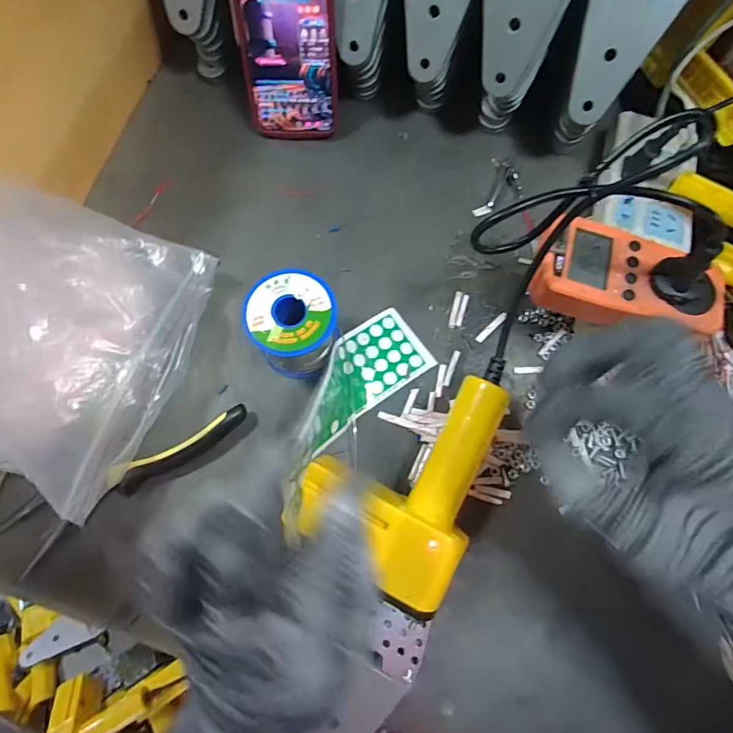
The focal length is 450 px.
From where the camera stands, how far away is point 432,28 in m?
0.359

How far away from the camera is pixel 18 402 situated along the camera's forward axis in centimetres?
29.6

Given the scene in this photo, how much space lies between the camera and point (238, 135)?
1.434 ft

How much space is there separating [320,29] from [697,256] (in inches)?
13.43

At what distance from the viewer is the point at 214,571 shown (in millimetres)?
172

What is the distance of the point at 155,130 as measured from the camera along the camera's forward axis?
17.34 inches

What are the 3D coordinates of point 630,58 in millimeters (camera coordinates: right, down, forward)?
(210, -246, 341)

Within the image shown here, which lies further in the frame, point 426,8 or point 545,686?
point 426,8

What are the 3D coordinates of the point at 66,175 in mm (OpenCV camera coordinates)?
(-258, -166, 381)

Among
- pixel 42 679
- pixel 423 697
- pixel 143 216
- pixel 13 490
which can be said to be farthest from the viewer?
pixel 42 679

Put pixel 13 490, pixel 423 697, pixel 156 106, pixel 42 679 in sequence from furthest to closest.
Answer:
pixel 42 679 > pixel 156 106 > pixel 13 490 > pixel 423 697

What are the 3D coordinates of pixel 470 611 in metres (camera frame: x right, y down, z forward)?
(0.073, 0.169, 0.326)

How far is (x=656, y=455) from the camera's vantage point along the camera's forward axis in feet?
0.576

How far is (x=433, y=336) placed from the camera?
0.380 metres

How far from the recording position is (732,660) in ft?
0.758

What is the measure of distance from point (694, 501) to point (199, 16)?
50.2 cm

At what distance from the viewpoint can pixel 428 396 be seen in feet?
1.197

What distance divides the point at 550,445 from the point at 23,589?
356mm

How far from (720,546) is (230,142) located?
47.5 centimetres

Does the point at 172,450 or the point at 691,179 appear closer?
the point at 172,450

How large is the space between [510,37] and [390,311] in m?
0.235

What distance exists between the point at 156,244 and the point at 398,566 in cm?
29.5
